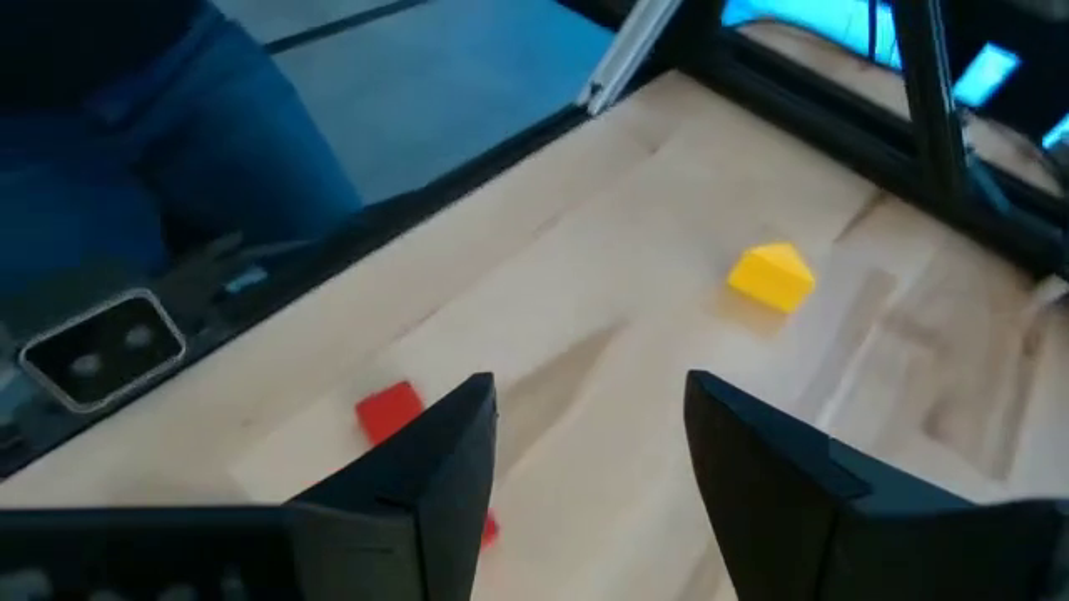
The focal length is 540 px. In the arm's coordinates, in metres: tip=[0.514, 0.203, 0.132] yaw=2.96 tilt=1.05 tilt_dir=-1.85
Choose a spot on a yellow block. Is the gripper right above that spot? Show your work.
Yellow block: pixel (770, 276)
Where the gripper would land: (515, 563)
Offset right in the image: about 0.132 m
Offset up in the image: about 0.145 m
Image right, in the arm's axes = (cos(yaw), sin(yaw)) = (cos(2.96), sin(2.96)) = (-0.984, 0.181)
Image up, in the arm's axes = (-sin(yaw), cos(yaw)) = (-0.181, -0.984)
Move = offset right * image right + offset up * image up = 0.132 * (-0.984, 0.181) + 0.145 * (-0.181, -0.984) = (-0.156, -0.119) m
Goal = tip + move = (0.514, 0.203) + (-0.156, -0.119) = (0.358, 0.084) m
Length of the move = sqrt((-0.156)^2 + (-0.119)^2) = 0.196 m
Lined up (within 0.02 m)? 0.196 >= 0.02, so no
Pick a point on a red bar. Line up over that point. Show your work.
Red bar: pixel (391, 413)
Where the gripper would land: (515, 563)
Offset right in the image: about -0.057 m
Offset up in the image: about 0.056 m
Image right, in the arm's axes = (cos(yaw), sin(yaw)) = (cos(2.96), sin(2.96)) = (-0.984, 0.181)
Image up, in the arm's axes = (-sin(yaw), cos(yaw)) = (-0.181, -0.984)
Move = offset right * image right + offset up * image up = -0.057 * (-0.984, 0.181) + 0.056 * (-0.181, -0.984) = (0.046, -0.065) m
Goal = tip + move = (0.514, 0.203) + (0.046, -0.065) = (0.560, 0.138) m
Length of the move = sqrt(0.046^2 + (-0.065)^2) = 0.080 m
Lined up before the move (within 0.02 m)? 0.080 >= 0.02, so no
